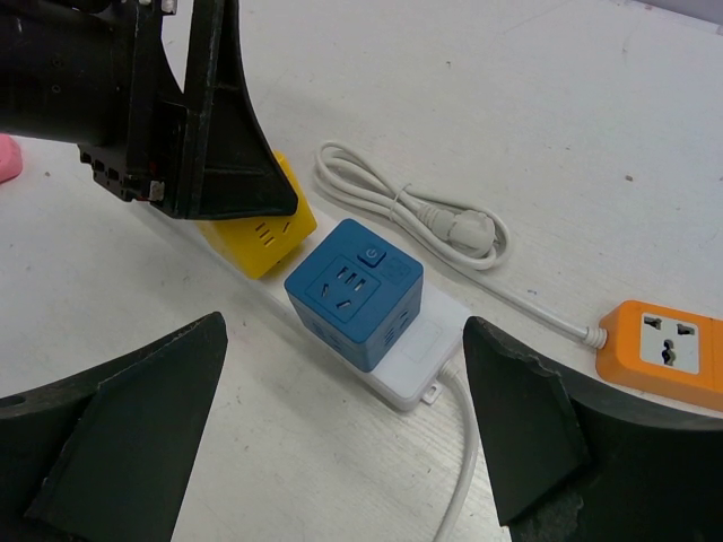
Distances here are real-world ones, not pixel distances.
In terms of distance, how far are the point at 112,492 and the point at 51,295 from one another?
349 millimetres

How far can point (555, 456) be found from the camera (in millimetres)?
80

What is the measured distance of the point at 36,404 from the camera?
0.07 meters

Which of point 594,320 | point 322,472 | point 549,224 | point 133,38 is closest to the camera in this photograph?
point 133,38

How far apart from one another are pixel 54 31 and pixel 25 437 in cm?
17.6

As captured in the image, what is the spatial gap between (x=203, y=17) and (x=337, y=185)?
0.600ft

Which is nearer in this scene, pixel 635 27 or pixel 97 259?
pixel 97 259

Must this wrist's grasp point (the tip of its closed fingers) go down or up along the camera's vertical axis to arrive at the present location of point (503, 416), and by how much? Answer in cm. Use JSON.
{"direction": "down", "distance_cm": 1.8}

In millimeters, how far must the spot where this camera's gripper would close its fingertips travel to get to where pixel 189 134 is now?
112

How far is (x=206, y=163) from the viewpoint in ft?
0.70

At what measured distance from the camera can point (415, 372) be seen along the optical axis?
0.28 metres

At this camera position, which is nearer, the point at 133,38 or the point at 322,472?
the point at 133,38

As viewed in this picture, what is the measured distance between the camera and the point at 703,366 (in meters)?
0.27

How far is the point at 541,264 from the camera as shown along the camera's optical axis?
33.9 centimetres

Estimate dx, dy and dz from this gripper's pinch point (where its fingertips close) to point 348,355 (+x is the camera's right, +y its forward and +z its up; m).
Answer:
(-0.002, 0.119, -0.030)

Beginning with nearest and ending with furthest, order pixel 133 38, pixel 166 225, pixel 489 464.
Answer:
pixel 489 464, pixel 133 38, pixel 166 225

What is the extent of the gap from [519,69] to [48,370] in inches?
19.42

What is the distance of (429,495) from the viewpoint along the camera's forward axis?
0.27 m

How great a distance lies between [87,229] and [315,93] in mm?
249

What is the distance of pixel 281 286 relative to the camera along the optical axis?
31.4 cm

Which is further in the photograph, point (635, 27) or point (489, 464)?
point (635, 27)

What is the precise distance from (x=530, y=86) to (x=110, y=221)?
0.41 m

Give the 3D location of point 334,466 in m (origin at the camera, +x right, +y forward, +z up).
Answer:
(-0.018, 0.286, -0.123)

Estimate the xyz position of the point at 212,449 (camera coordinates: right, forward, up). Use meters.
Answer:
(-0.101, 0.297, -0.116)

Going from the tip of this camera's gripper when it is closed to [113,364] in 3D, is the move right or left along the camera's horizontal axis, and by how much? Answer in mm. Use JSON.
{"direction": "left", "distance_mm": 50}

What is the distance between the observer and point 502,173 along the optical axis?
381mm

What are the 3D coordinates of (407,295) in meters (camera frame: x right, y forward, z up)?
(0.025, 0.245, -0.010)
